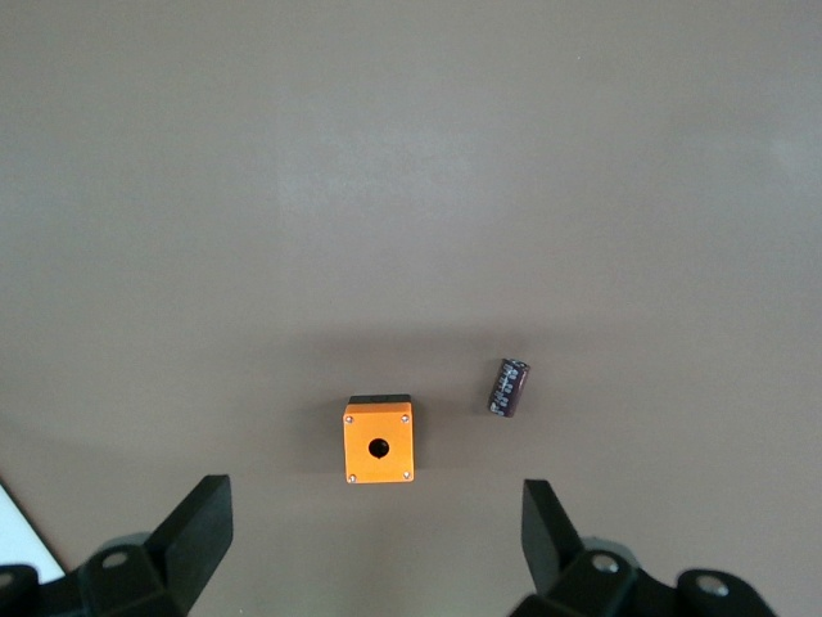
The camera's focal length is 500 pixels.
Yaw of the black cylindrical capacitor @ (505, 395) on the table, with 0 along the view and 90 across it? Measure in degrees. About 20 deg.
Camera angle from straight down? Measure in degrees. About 8 deg.
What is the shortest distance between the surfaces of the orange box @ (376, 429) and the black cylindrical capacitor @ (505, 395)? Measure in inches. About 3.5 inches.
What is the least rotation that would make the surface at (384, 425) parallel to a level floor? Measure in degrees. About 3 deg.
